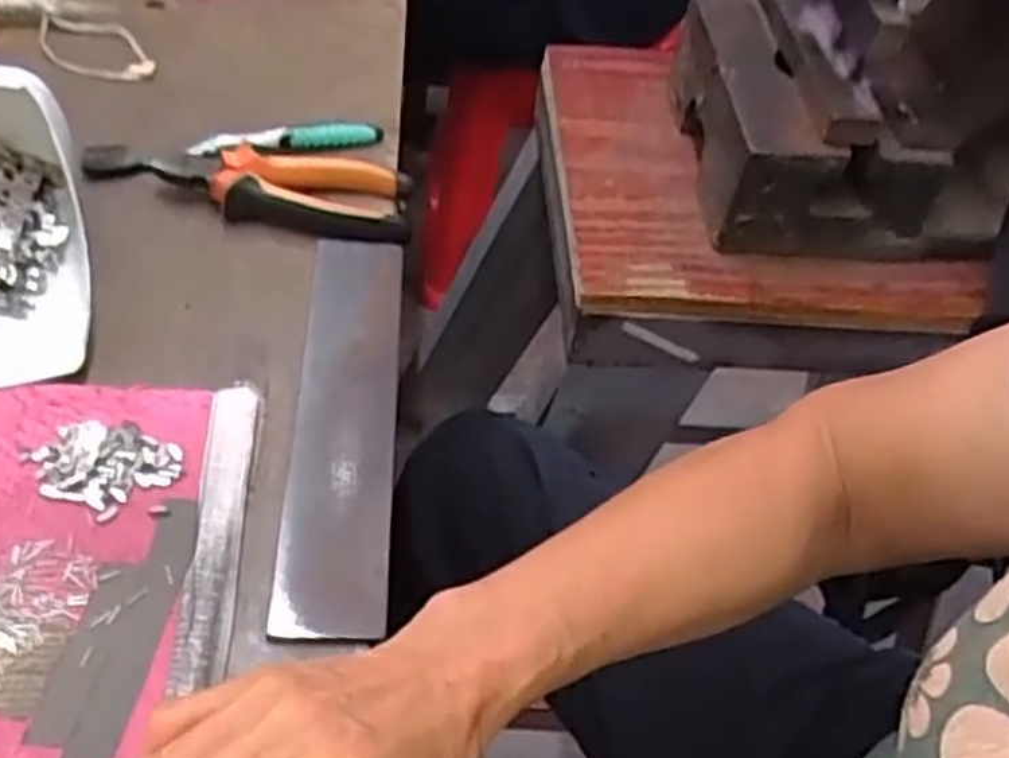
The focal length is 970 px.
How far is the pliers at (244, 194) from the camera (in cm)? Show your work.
Opposite edges: (81, 166), (403, 207)
Physical size across the line of sight ≈ 19.6 cm
Apparent size = √((403 − 81)² + (207 − 166)²) = 325 px
Depth = focal length × physical size / apparent size = 970 × 19.6 / 325 = 58.5 cm
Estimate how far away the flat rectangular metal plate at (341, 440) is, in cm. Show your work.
Opposite edges: (346, 241), (324, 641)
Physical size across the line of sight ≈ 20.0 cm
Apparent size = √((346 − 324)² + (641 − 241)²) = 401 px
Depth = focal length × physical size / apparent size = 970 × 20.0 / 401 = 48.4 cm
